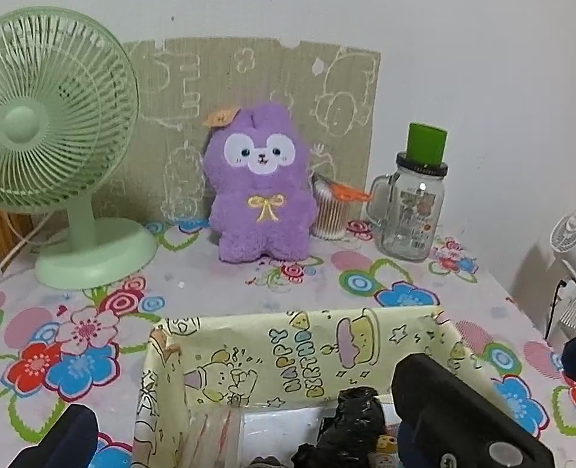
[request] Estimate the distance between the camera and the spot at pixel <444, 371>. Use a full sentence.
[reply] The z-distance from the camera to the spot at pixel <444, 371> is 8.4 cm.
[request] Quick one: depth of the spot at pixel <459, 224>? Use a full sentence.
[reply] Judging by eye, the spot at pixel <459, 224> is 66.9 cm from the camera.
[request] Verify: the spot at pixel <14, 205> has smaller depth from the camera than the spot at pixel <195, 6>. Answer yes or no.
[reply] yes
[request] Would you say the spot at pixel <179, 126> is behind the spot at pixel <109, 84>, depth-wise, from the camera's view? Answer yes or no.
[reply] yes
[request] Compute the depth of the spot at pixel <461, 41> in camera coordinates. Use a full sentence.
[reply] Relative to the camera, the spot at pixel <461, 41> sits at a depth of 51.5 cm.
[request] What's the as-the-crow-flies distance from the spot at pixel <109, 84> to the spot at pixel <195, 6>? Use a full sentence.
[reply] A straight line from the spot at pixel <109, 84> to the spot at pixel <195, 6> would be 23.8 cm long.
